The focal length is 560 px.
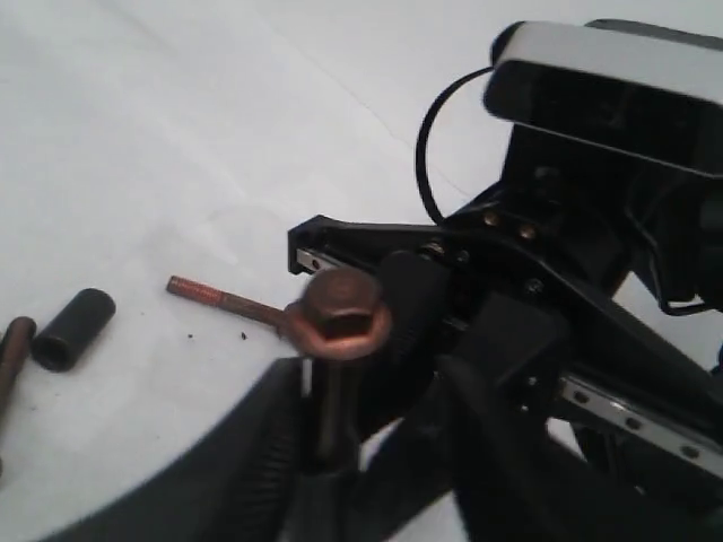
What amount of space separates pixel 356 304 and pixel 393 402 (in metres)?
0.053

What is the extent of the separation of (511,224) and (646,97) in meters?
0.051

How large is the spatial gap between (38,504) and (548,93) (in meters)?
0.203

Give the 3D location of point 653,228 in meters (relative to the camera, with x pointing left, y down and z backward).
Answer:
(-0.102, -0.006, -0.196)

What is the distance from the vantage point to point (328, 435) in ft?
0.363

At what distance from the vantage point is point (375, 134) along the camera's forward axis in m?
0.657

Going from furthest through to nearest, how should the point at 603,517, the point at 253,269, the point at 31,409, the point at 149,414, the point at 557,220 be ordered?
1. the point at 253,269
2. the point at 149,414
3. the point at 31,409
4. the point at 557,220
5. the point at 603,517

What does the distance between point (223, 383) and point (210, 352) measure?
0.017 meters

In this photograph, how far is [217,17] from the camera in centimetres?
62.7

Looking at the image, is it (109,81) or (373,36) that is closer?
(109,81)

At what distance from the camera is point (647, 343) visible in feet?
0.475

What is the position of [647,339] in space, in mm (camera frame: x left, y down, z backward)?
(-74, 24, -146)

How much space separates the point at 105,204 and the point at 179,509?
0.267m

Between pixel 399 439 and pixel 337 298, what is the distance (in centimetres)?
3.8

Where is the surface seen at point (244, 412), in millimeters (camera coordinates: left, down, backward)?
(19, 27, -92)

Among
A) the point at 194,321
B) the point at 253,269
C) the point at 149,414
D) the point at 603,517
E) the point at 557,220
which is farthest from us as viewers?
the point at 253,269

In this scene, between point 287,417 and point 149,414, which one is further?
point 149,414

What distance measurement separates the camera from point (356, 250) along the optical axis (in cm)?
19.4

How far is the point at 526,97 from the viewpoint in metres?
0.164

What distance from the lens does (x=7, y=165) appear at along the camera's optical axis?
0.921 ft

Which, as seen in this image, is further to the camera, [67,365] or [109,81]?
[109,81]

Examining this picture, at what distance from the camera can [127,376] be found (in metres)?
0.233

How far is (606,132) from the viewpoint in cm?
16.1
